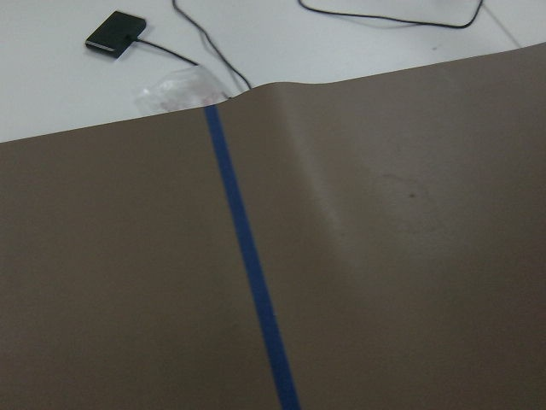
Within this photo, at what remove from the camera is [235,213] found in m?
0.275

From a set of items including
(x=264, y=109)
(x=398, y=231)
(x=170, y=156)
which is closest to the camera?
(x=398, y=231)

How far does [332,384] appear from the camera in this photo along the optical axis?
0.721 feet

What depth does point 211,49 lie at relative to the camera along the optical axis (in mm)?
498

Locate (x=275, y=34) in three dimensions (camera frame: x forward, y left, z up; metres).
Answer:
(0.511, -0.004, 0.222)

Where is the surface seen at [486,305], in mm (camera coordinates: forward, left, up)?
(242, -131, -60)

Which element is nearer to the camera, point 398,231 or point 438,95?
point 398,231

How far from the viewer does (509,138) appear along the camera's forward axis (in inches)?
12.28

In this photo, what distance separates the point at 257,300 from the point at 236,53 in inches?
13.94

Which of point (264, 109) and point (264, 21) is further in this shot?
point (264, 21)

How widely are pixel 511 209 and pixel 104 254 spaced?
0.920 ft

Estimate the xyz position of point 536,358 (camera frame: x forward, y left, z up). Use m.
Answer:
(0.227, -0.152, -0.087)

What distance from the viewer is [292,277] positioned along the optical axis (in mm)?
251

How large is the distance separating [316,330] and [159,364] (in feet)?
0.302

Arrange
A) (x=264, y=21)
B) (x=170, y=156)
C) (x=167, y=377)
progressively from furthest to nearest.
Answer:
(x=264, y=21) > (x=170, y=156) > (x=167, y=377)

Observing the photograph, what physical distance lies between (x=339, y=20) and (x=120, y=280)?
44.9cm

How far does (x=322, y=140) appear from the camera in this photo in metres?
0.310

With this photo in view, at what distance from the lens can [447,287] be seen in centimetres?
24.8

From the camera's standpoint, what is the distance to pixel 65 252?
0.262 m

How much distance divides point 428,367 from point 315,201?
0.411 feet

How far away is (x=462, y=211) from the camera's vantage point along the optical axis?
10.91 inches

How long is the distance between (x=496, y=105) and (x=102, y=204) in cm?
32.3

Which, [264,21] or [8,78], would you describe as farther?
[264,21]
